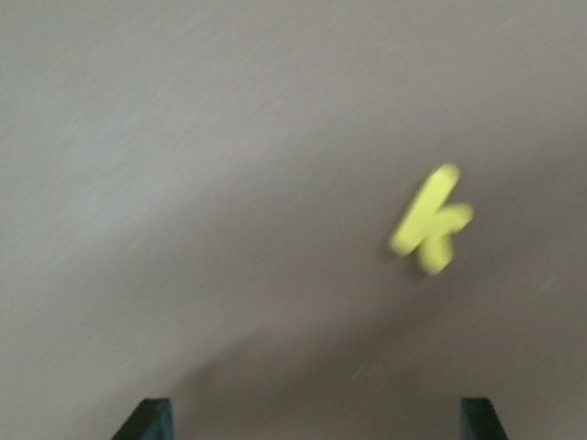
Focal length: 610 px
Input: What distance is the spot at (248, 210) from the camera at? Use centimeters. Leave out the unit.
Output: 22.0
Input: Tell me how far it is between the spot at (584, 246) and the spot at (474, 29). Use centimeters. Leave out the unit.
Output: 9.5
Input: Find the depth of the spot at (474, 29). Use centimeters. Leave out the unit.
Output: 22.2
